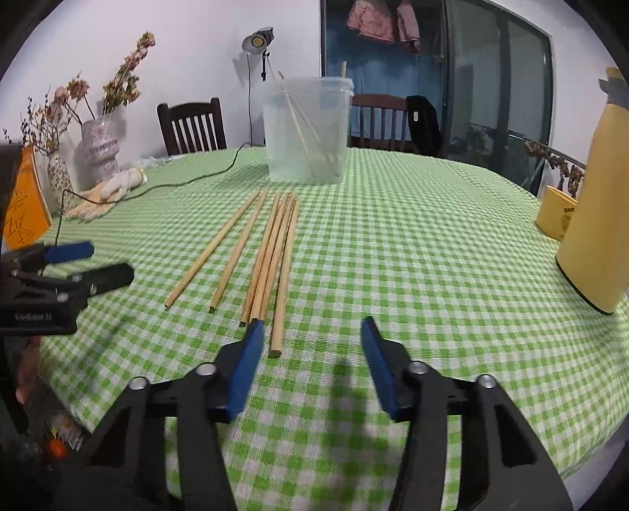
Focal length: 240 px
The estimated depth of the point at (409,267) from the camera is 204 millimeters.
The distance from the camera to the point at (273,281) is 189 millimeters.
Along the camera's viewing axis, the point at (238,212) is 290 millimeters out.
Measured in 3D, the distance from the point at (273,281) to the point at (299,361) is 73 millimeters.
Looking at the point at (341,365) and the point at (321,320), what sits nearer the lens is the point at (341,365).
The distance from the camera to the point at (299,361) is 133 millimeters.
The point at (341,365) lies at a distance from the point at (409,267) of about 115 millimeters.
